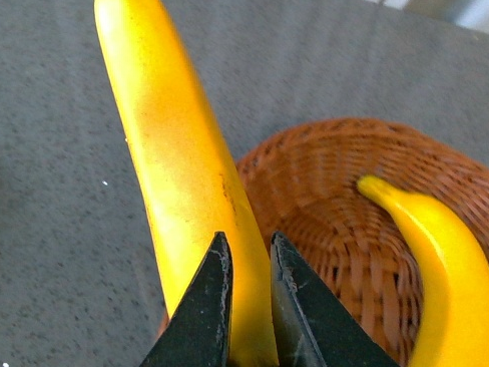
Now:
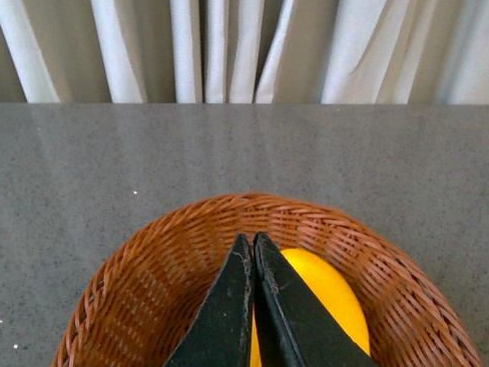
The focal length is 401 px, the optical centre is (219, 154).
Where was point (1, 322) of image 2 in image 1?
[105, 184]
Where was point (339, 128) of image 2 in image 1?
[472, 61]
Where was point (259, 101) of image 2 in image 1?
[388, 4]
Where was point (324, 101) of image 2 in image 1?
[459, 23]
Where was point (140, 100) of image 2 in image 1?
out of view
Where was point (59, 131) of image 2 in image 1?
out of view
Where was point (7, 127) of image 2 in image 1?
out of view
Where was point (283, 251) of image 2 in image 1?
[414, 195]
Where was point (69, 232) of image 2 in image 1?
hidden
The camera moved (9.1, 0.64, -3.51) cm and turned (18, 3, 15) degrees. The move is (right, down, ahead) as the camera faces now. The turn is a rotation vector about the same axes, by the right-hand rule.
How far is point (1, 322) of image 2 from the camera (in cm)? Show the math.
Match in image 1: (105, 184)
Lens distortion: small
Corrected for the turn = (105, 184) rotated by (-18, -3, -15) degrees = (101, 354)
Parallax in x = 101 - 1 = 100 px
Pixels from centre = 101 - 219 = -118 px
Depth = (focal length * move right - pixels from centre * move ahead) / parallax = (401 * 9.1 - (-118) * (-3.51)) / 100 = (3649.1 - 414.18) / 100 = 3234.92 / 100 = 32.3 cm
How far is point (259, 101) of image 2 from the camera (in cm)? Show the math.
Match in image 1: (388, 4)
Lens distortion: small
Corrected for the turn = (388, 4) rotated by (-18, -3, -15) degrees = (328, 105)
Parallax in x = 328 - 259 = 69 px
Pixels from centre = 328 - 219 = 109 px
Depth = (focal length * move right - pixels from centre * move ahead) / parallax = (401 * 9.1 - 109 * (-3.51)) / 69 = (3649.1 - (-382.59)) / 69 = 4031.69 / 69 = 58.4 cm
